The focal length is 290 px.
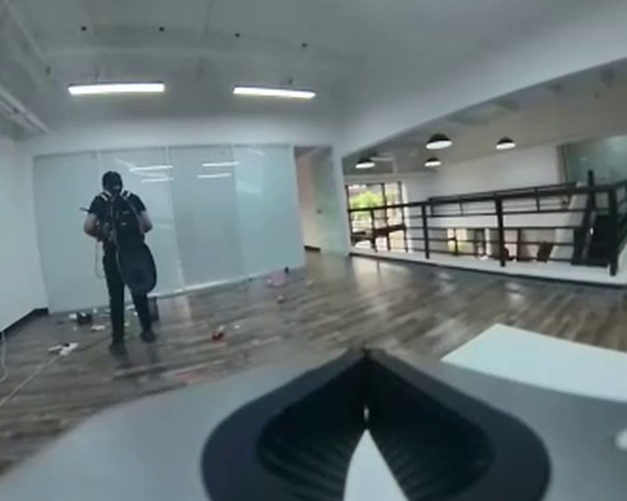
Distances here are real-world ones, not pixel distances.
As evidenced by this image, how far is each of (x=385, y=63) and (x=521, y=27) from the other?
6.871 ft

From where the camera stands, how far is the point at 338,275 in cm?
404.0

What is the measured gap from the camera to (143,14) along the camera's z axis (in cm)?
242.8

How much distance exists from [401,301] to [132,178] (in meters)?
3.860

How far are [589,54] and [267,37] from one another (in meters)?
3.693

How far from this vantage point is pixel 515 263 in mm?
2880

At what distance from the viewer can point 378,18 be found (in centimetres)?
291.4

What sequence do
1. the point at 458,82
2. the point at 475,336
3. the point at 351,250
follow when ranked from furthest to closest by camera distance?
the point at 351,250, the point at 458,82, the point at 475,336

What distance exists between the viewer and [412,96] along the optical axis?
3378 millimetres

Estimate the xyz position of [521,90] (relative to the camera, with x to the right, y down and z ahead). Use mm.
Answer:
(2025, -1567, 2143)

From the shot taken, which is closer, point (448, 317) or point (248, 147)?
point (448, 317)

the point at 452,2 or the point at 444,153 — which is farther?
the point at 444,153

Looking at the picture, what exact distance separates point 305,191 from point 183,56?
3.398 meters

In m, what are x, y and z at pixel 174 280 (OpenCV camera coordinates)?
(-2.034, 0.466, 4.143)

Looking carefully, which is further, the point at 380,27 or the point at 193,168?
the point at 193,168

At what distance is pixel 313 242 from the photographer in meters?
6.143

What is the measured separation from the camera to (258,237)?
182.47 inches

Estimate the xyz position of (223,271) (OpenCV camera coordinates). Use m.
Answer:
(-1.374, 0.331, 4.448)

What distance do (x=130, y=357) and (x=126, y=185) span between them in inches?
100.74

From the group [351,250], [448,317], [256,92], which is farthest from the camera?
[351,250]

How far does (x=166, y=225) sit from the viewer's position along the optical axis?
4.042 metres

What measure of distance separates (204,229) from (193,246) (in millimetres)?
303

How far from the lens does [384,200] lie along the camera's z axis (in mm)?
5066
